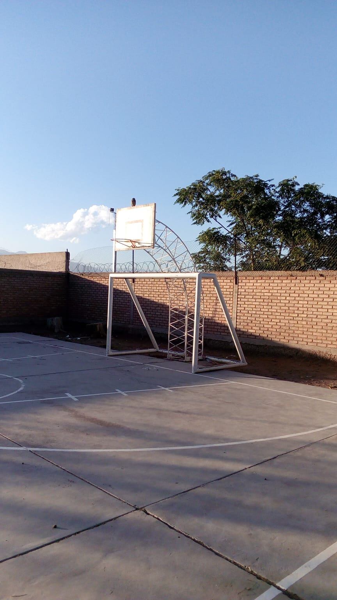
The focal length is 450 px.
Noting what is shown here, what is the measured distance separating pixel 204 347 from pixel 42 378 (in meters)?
6.70

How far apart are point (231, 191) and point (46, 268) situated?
10251mm

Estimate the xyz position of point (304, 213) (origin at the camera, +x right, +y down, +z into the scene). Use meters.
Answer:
(5.44, -3.48, 17.89)

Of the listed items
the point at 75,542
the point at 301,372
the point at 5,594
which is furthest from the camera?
the point at 301,372

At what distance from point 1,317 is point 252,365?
1203 centimetres

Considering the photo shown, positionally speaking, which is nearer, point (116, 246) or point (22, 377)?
point (22, 377)

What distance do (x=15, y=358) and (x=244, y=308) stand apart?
22.2 ft

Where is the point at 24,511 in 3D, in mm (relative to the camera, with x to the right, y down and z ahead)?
(-1199, 1759, 3719)

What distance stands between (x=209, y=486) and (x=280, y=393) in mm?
4689

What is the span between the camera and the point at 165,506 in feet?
12.7

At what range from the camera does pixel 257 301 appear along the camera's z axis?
13320mm

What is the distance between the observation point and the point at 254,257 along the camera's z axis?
55.9 feet

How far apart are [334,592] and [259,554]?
0.55 m

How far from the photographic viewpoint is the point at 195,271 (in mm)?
11547

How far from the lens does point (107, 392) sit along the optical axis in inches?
320

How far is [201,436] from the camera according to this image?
5.85m

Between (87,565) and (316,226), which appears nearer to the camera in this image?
(87,565)

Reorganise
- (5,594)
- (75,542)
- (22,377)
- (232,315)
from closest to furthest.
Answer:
(5,594) < (75,542) < (22,377) < (232,315)

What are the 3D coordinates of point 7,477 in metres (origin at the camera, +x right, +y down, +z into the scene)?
(-1.58, 1.74, 4.37)

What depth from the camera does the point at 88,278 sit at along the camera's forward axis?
19984 millimetres

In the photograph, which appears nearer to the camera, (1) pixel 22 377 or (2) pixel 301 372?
(1) pixel 22 377

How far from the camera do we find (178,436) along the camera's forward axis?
19.1 feet

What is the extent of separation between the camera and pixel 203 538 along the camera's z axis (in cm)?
338
